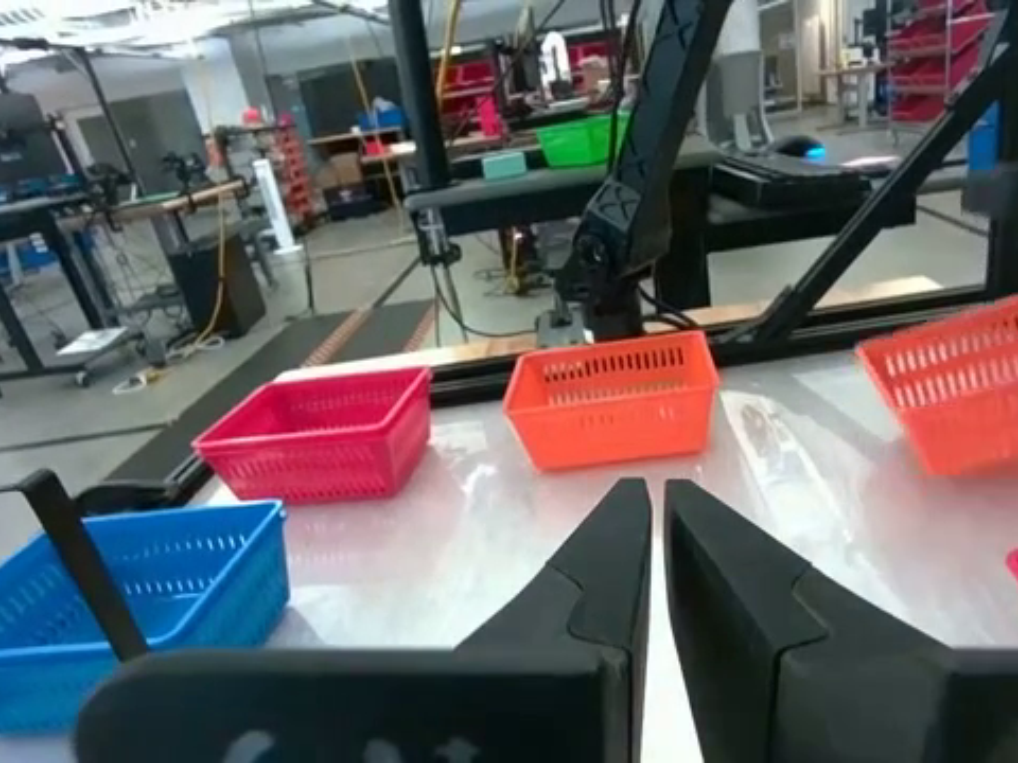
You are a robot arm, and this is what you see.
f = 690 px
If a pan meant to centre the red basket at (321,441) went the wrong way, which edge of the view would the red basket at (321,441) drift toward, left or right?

Left.

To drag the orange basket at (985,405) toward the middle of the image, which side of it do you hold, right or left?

Left.

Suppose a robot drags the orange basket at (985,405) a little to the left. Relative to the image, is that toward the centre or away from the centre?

Toward the centre.

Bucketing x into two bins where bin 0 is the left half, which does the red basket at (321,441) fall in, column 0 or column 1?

Column 0.

